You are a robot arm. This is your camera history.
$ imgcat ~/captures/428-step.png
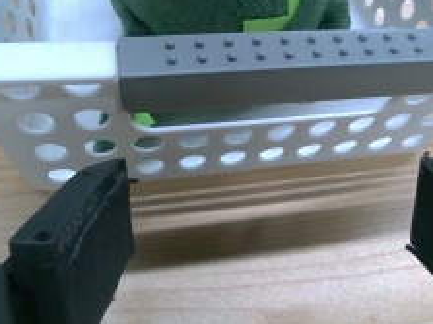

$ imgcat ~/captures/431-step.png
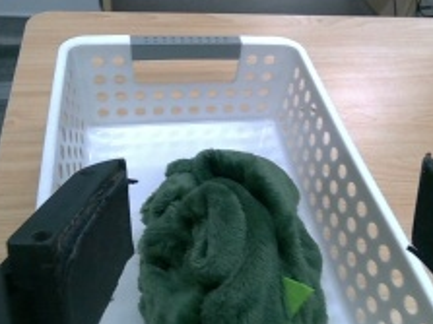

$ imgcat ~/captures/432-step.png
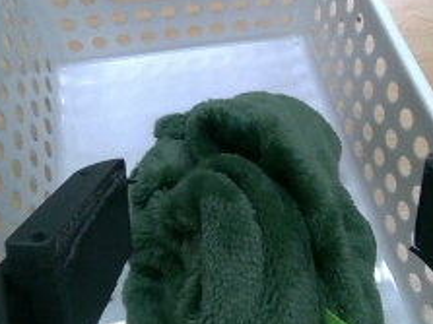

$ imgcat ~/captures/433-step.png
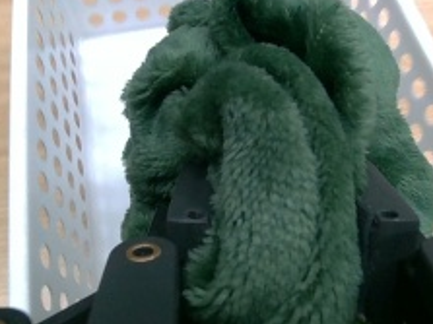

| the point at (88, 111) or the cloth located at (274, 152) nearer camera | The cloth located at (274, 152) |
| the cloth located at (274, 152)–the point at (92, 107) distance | 194 mm |
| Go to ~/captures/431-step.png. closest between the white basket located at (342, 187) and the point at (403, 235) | The point at (403, 235) |
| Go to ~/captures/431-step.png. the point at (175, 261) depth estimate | 211 mm |
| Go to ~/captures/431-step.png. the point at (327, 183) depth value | 269 mm |
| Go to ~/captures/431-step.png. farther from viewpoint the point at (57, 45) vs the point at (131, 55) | The point at (57, 45) |
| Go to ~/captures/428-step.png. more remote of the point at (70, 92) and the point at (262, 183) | The point at (262, 183) |
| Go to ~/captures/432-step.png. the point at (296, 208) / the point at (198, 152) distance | 41 mm |
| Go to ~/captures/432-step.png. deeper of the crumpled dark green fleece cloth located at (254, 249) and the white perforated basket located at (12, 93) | The white perforated basket |
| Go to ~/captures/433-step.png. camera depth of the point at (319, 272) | 68 mm |
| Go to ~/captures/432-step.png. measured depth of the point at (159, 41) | 256 mm |
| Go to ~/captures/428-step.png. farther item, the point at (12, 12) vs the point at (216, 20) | The point at (12, 12) |
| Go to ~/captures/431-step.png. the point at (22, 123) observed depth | 334 mm |
